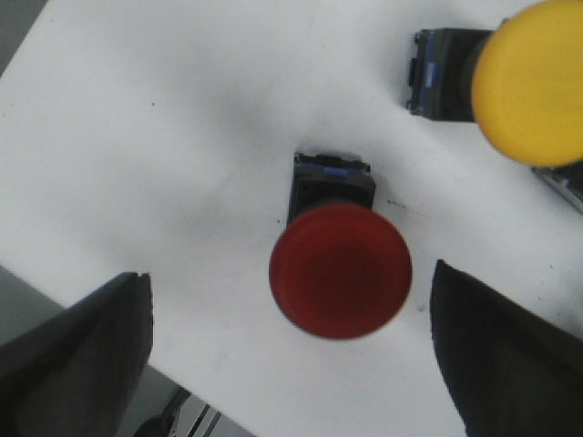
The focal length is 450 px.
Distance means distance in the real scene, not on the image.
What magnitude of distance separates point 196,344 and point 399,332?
95mm

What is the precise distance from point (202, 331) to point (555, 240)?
162 mm

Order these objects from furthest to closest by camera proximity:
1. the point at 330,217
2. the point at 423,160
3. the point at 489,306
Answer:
the point at 423,160 > the point at 330,217 > the point at 489,306

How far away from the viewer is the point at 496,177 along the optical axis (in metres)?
0.188

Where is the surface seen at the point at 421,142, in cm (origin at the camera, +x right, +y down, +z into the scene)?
(5.3, -2.3, 18.5)

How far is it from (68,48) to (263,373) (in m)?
0.165

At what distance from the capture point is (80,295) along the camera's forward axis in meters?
0.203

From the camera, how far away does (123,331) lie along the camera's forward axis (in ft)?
0.312

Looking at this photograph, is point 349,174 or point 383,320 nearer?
point 383,320

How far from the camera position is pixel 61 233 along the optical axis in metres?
0.195

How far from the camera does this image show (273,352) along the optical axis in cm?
21.2

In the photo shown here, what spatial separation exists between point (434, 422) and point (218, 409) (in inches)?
4.21

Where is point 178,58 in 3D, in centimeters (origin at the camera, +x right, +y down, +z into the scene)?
(-4.4, -5.4, 17.5)

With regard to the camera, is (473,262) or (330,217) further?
(473,262)

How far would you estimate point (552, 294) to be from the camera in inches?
8.00

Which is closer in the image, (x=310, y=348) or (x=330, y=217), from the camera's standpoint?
(x=330, y=217)

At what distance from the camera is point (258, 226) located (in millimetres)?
194

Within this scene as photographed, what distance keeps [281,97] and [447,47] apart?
6.5 centimetres

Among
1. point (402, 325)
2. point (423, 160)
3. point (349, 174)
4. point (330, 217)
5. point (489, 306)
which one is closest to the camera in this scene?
point (489, 306)

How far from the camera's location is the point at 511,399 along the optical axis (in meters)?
0.080

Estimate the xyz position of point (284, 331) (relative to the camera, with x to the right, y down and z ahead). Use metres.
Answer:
(-0.004, 0.062, 0.209)

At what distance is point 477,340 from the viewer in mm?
93
